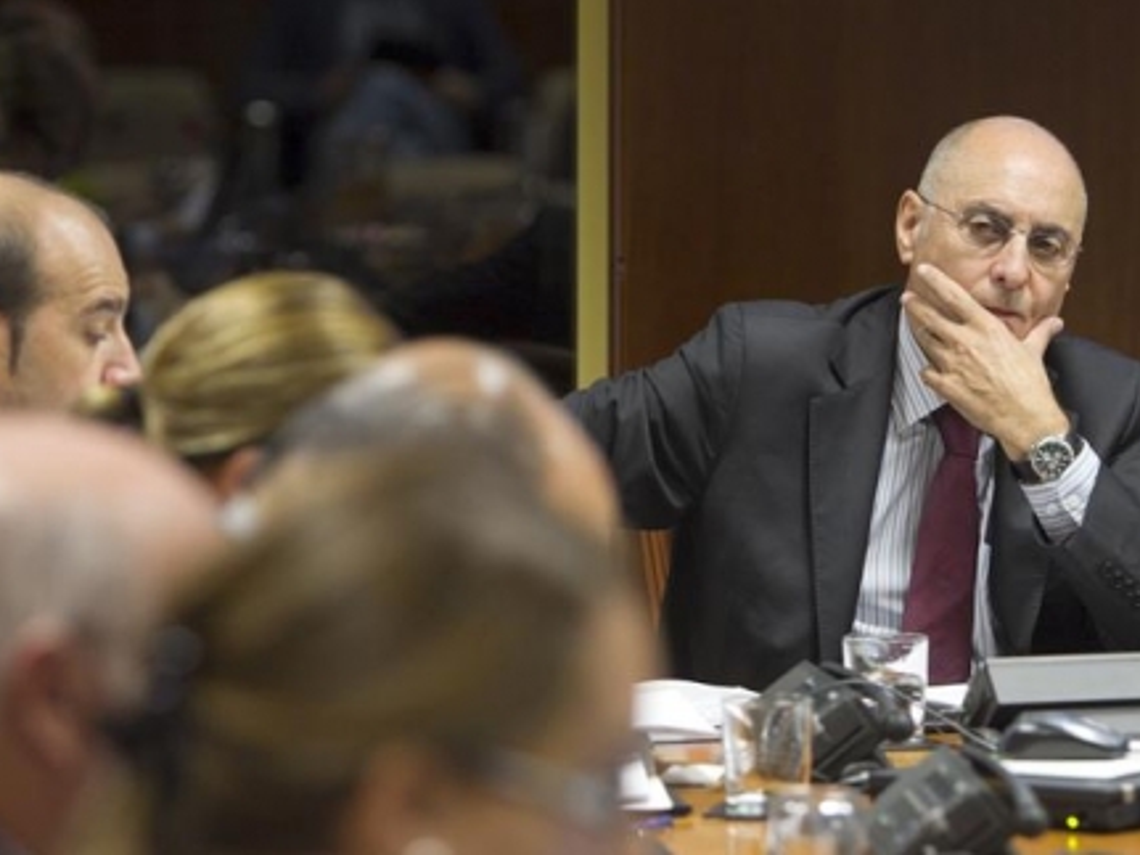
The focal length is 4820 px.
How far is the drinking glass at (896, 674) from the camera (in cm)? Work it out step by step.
Edge pixels: (910, 632), (910, 743)
Actual size ≈ 12.2 cm
Size in pixels = 743 - 632 = 111 px
Depth = focal length * actual size / size in pixels = 4820 * 12.2 / 111 = 529.8 cm
